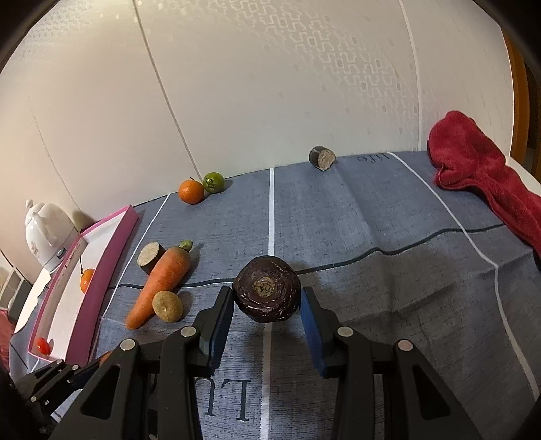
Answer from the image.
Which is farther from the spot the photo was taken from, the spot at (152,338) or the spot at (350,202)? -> the spot at (350,202)
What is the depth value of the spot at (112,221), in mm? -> 325 mm
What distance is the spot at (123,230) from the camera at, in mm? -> 278 mm
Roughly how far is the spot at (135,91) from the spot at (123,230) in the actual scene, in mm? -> 231 mm
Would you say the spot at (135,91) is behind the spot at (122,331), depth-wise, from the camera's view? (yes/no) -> yes
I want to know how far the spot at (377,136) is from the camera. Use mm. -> 266 mm
